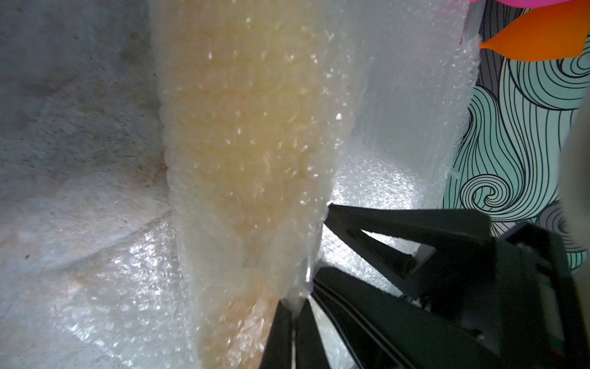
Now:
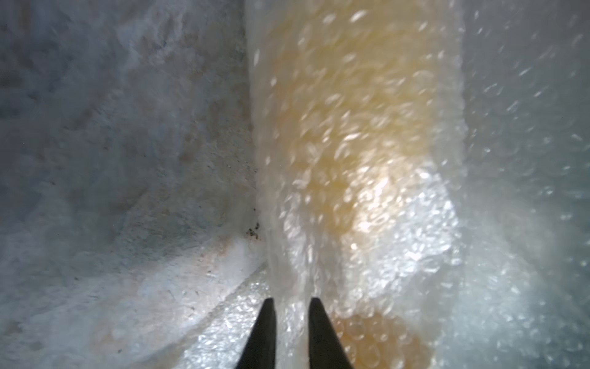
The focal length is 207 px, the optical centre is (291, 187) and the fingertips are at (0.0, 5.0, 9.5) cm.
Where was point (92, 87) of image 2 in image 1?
out of view
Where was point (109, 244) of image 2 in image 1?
[19, 129]
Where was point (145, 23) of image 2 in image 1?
out of view
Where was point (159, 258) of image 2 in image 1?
[88, 160]
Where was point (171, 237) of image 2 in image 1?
[105, 140]
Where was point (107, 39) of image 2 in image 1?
out of view
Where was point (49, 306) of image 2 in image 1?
out of view
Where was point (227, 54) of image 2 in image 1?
out of view
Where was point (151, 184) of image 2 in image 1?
[82, 73]
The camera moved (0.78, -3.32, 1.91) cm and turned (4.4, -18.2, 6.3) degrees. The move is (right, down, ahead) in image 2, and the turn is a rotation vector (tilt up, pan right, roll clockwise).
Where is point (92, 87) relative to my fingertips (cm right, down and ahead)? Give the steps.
Same point in image 1: out of view, so can't triangulate
Estimated depth ≈ 10.6 cm
Right of the camera ≈ -10.2 cm
Down from the camera ≈ -4.8 cm
Offset = (right, down, depth) − fingertips = (-10.2, -4.8, 10.6) − (0.0, 5.0, 9.5) = (-10.2, -9.8, 1.1) cm
Between the fingers? no
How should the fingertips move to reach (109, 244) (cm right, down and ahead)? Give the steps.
Same point in image 1: (19, 129)
Lens distortion: small, but non-square pixels can throw off triangulation
Estimated depth ≈ 11.3 cm
Right of the camera ≈ -10.0 cm
Down from the camera ≈ 2.9 cm
Offset = (right, down, depth) − fingertips = (-10.0, 2.9, 11.3) − (0.0, 5.0, 9.5) = (-10.0, -2.1, 1.8) cm
Between the fingers? no
